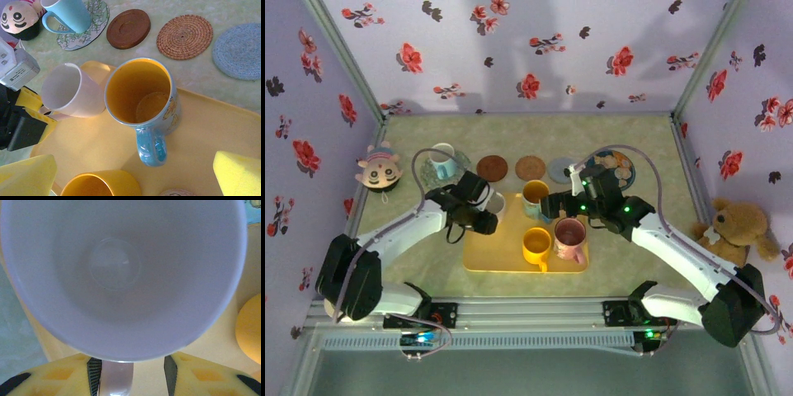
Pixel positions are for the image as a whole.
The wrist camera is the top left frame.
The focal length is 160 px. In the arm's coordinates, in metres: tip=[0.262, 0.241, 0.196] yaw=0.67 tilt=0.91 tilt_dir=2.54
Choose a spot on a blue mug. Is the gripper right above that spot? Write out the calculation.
Blue mug: pixel (141, 98)
Where the gripper would land: (176, 164)
Offset right in the image ≈ -0.047 m
Offset up in the image ≈ 0.113 m
Image right, in the arm's axes = (cos(yaw), sin(yaw)) = (cos(0.67), sin(0.67)) = (0.784, 0.621)
Image up, in the arm's axes = (-sin(yaw), cos(yaw)) = (-0.621, 0.784)
Move = offset right × image right + offset up × image up = -0.047 × (0.784, 0.621) + 0.113 × (-0.621, 0.784) = (-0.107, 0.059) m
Goal = tip + move = (0.262, 0.241) + (-0.107, 0.059) = (0.155, 0.300) m
Distance to move = √((-0.107)² + 0.059²) = 0.122 m
Lined up (within 0.02 m)? 0.122 ≥ 0.02, so no
